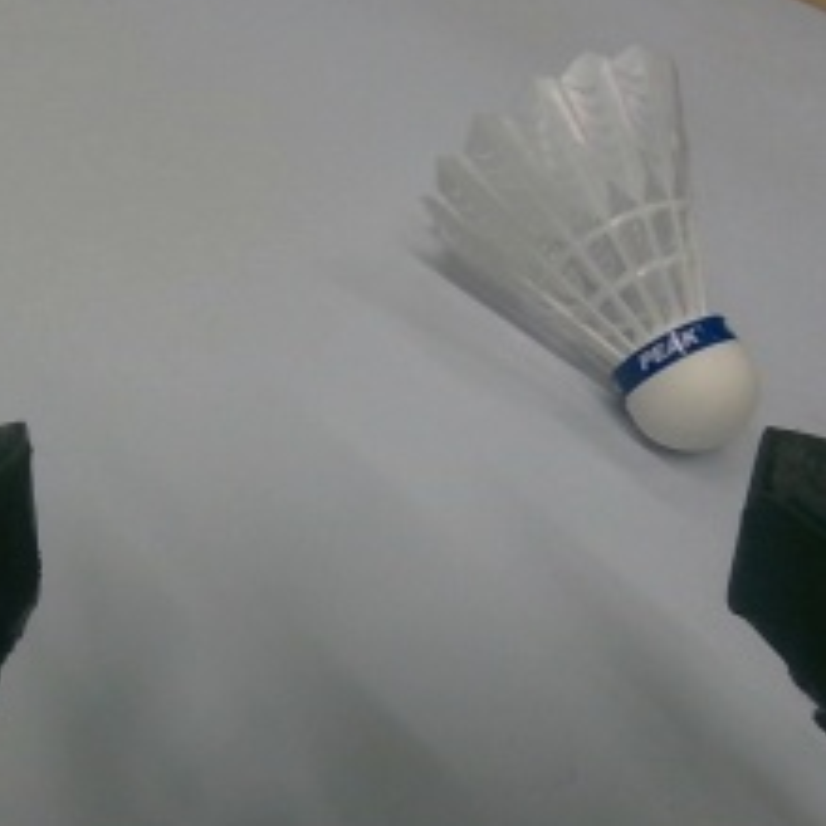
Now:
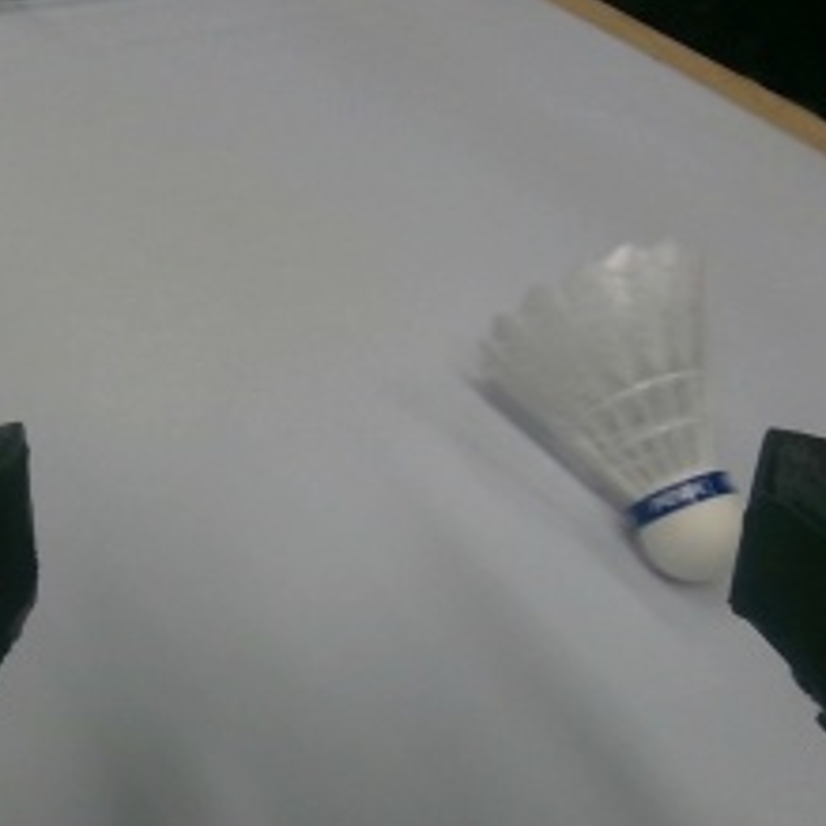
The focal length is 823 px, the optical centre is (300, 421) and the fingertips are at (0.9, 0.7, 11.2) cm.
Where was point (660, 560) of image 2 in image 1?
[653, 431]
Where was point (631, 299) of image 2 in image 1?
[595, 118]
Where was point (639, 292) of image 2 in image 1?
[603, 109]
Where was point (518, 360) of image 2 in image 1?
[469, 211]
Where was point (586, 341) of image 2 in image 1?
[545, 174]
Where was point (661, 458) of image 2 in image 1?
[645, 309]
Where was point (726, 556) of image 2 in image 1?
[731, 415]
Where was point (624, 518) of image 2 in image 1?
[609, 389]
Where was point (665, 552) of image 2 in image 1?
[659, 420]
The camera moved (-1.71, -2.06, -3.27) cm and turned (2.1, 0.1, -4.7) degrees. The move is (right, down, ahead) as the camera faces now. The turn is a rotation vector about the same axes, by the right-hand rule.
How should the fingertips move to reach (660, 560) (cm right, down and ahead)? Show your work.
Match in image 1: (653, 431)
Lens distortion: small
With the camera's turn undone = (653, 431) rotated by (-2.1, -0.1, 4.7) degrees = (649, 490)
Shift in y = 490 - 560 = -70 px
Pixels from centre = 490 - 421 = 69 px
Depth = (focal length × move down - pixels from centre × move ahead) / shift = (823 × (-2.06) - 69 × (-3.27)) / (-70) = (-1695.38 - (-225.63)) / (-70) = -1469.75 / (-70) = 21.0 cm
Right of the camera = (x - centre x) × depth / focal length = (660 - 300) × 21.0 / 823 = 9.2 cm
Down from the camera = (y - centre y) × depth / focal length = (560 - 421) × 21.0 / 823 = 3.5 cm
Offset = (right, down, depth) - fingertips = (9.2, 3.5, 21.0) - (0.9, 0.7, 11.2) = (8.3, 2.8, 9.8) cm
If I closed now, would that point be between the fingertips? no
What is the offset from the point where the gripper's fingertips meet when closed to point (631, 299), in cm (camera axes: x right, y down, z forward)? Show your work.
Match in image 1: (595, 118)
Lens distortion: small
With the camera's turn undone = (595, 118) rotated by (-2.1, -0.1, 4.7) degrees = (612, 177)
Shift in y = 177 - 299 = -122 px
Pixels from centre = 177 - 421 = -244 px
Depth = (focal length × move down - pixels from centre × move ahead) / shift = (823 × (-2.06) - (-244) × (-3.27)) / (-122) = (-1695.38 - 797.88) / (-122) = -2493.26 / (-122) = 20.4 cm
Right of the camera = (x - centre x) × depth / focal length = (631 - 300) × 20.4 / 823 = 8.2 cm
Down from the camera = (y - centre y) × depth / focal length = (299 - 421) × 20.4 / 823 = -3.0 cm
Offset = (right, down, depth) - fingertips = (8.2, -3.0, 20.4) - (0.9, 0.7, 11.2) = (7.3, -3.7, 9.2) cm
If I closed now, would that point be between the fingertips? no
